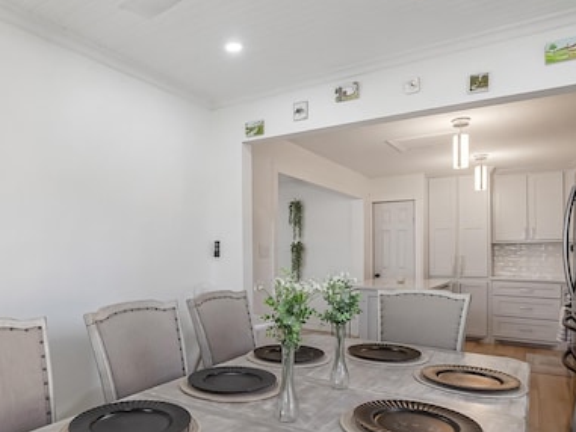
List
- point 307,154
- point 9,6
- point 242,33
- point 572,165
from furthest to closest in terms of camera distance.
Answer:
1. point 572,165
2. point 307,154
3. point 242,33
4. point 9,6

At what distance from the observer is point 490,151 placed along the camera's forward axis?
5569mm

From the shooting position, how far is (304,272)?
7203 mm

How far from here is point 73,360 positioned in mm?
2268

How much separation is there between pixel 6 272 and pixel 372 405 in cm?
175

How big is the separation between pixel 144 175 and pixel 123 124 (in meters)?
0.35

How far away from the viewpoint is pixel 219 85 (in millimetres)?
3274

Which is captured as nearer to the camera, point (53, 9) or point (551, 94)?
point (53, 9)

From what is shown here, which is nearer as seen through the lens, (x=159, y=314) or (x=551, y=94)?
(x=159, y=314)

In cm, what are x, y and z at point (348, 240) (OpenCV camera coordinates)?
(86, 40, 701)

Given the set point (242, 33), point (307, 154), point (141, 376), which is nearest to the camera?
point (141, 376)

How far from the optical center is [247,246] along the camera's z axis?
3.51m

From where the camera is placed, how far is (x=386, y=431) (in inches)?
47.9

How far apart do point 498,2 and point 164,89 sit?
6.49 feet

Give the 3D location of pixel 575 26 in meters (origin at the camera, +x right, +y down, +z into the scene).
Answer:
(1.42, -0.94, 2.63)

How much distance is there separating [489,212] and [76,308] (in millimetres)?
5941

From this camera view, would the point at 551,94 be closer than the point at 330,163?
Yes

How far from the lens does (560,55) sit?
2.66 m

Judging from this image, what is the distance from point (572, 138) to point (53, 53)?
4804mm

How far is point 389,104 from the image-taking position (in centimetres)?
305

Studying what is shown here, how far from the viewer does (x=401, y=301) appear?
2671 millimetres

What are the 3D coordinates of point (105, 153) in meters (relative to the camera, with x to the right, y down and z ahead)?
(-1.10, -0.38, 2.60)

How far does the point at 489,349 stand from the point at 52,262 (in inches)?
221
